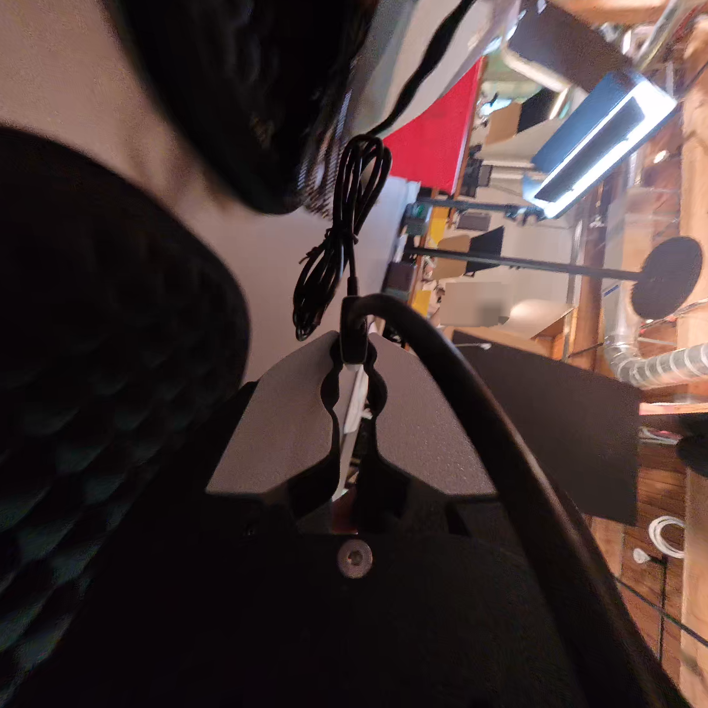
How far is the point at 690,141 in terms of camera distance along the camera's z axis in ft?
10.163

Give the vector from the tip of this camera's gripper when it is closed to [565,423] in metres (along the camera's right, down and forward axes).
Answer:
(0.427, 0.149, 0.456)

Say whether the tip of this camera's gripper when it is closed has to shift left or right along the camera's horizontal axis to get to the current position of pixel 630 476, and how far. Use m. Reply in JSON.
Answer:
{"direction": "right", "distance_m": 0.561}

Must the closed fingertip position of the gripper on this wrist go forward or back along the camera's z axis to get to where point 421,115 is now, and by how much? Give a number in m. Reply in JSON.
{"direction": "forward", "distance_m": 0.179}

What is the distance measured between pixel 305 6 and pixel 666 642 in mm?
4658

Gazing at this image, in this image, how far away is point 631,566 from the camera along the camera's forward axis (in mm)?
3186

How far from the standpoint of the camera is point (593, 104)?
76.0 cm

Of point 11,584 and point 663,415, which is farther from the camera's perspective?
point 663,415

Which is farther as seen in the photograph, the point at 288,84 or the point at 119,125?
the point at 288,84

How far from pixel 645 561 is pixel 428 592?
14.231ft

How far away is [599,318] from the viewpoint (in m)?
4.368

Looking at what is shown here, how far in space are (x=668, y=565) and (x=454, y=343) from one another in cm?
401.7

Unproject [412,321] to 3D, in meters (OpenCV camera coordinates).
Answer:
(0.013, -0.008, 0.069)

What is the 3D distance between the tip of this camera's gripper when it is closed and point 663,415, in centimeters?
265.0

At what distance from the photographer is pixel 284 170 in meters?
0.153

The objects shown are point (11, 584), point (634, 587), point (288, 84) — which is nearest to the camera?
point (11, 584)

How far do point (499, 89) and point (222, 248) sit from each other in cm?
594.9

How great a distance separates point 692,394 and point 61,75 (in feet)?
12.629

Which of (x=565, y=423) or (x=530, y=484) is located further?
(x=565, y=423)

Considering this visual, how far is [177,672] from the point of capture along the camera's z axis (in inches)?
1.52

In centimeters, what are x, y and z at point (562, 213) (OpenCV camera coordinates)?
(55.4, -37.4, 79.0)

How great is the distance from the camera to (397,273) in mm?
654

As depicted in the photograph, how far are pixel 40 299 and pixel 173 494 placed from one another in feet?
0.182

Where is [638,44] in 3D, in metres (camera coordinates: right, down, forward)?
(3.571, -3.876, 3.724)

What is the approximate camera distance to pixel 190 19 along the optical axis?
0.302 ft

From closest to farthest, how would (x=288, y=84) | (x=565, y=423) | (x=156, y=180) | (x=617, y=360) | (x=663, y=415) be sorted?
(x=156, y=180), (x=288, y=84), (x=565, y=423), (x=663, y=415), (x=617, y=360)

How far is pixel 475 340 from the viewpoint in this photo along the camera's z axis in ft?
2.008
